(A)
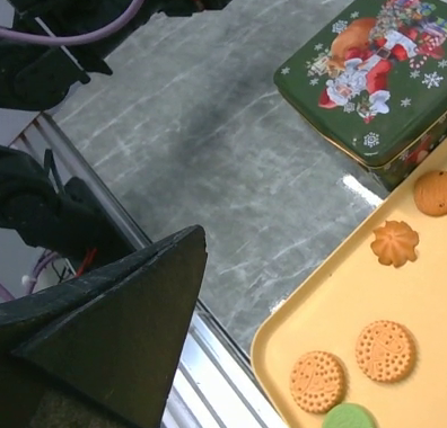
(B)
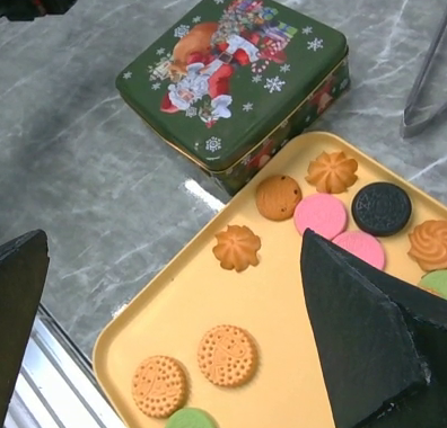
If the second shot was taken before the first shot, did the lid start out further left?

Yes.

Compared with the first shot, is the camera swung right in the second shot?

Yes.

